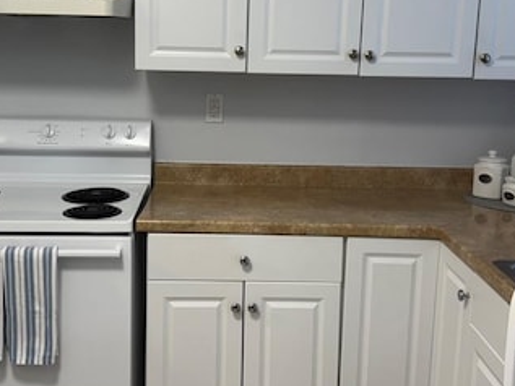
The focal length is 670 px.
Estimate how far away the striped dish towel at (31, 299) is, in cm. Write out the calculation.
Edges: (31, 245), (32, 366)
Real span ≈ 37.4 cm
Span in pixels = √((32 − 31)² + (366 − 245)²) = 121 px
Distance from the camera = focal length × real span / span in pixels = 670 × 37.4 / 121 = 207.1 cm
